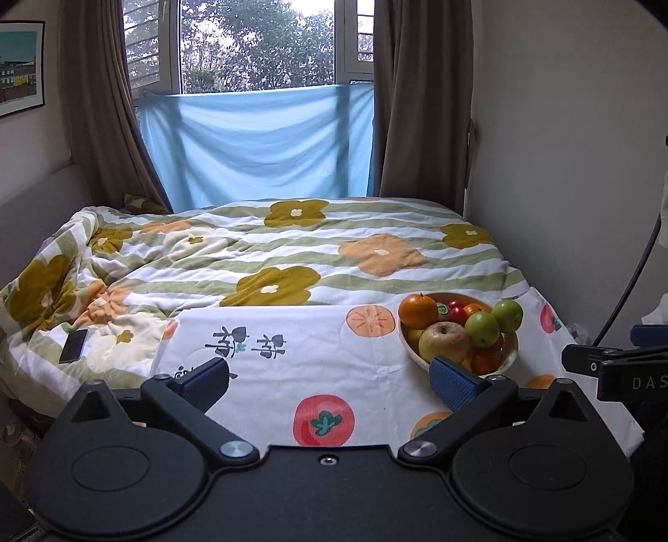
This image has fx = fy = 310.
Where in the image do you see the black phone, and how far from the camera (in cm)? It may not be in the frame, in which case answer "unknown".
(74,345), 67 cm
Locate the bowl and estimate the distance from the camera (cm). It may not be in the frame, in which case answer "unknown".
(507,359), 40 cm
Which is closest to the camera between pixel (338,417) and pixel (280,366)?
pixel (338,417)
Do you have the flowered duvet in sight?
yes
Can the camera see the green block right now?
no
Between pixel (241,229) and pixel (78,384), what's the distance? Answer in cm. No need to be exact. Just the number.
87
